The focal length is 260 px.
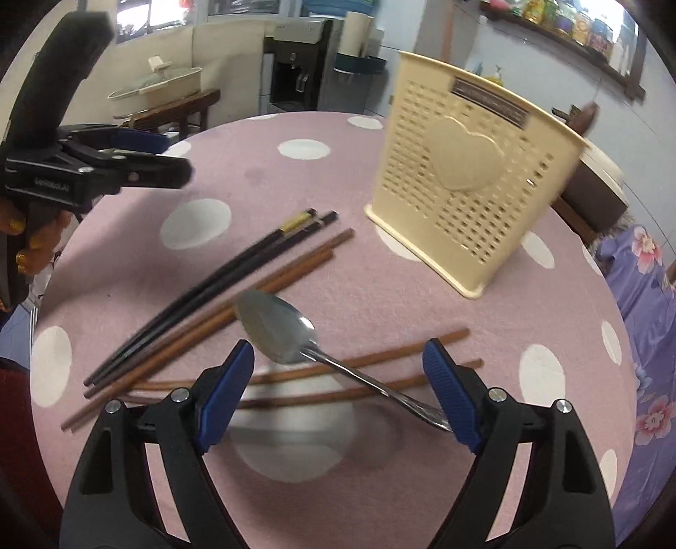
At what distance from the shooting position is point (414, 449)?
11.9 cm

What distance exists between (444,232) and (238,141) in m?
0.308

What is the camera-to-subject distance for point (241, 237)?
203 mm

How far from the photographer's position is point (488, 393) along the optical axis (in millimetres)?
72

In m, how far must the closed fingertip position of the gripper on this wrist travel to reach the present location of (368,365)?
0.033

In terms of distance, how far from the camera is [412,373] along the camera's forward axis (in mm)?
150

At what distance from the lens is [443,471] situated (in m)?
0.110

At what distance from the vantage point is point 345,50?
0.604m

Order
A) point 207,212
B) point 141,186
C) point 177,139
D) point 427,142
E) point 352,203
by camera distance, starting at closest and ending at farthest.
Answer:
point 141,186
point 427,142
point 207,212
point 352,203
point 177,139

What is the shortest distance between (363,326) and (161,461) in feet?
0.510

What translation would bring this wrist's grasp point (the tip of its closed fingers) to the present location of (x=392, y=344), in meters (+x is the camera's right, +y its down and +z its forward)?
(0.035, 0.010, 0.033)

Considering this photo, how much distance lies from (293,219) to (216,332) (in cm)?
11.6

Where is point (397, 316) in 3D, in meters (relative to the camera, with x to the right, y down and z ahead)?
(0.042, 0.030, 0.177)

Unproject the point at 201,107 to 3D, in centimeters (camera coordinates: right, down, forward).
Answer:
(-32.3, -39.3, 46.2)

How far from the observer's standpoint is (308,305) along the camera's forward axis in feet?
0.564

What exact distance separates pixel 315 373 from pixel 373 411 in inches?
1.59

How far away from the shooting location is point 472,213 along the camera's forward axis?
162 mm

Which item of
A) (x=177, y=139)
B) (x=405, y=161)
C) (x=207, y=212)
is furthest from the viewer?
(x=177, y=139)

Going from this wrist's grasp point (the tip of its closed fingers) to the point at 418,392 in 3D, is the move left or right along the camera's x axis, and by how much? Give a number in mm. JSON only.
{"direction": "right", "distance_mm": 49}

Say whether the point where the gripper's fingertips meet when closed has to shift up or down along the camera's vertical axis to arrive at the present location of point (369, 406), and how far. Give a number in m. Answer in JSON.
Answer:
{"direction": "down", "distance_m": 0.040}

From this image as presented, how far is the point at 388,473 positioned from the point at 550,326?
0.210 metres

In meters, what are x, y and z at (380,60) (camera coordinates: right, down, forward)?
(0.148, -0.736, 0.667)

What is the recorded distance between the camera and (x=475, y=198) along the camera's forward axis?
0.154 meters

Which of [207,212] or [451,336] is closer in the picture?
[451,336]

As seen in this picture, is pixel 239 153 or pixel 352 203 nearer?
pixel 352 203

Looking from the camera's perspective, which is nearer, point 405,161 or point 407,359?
point 407,359
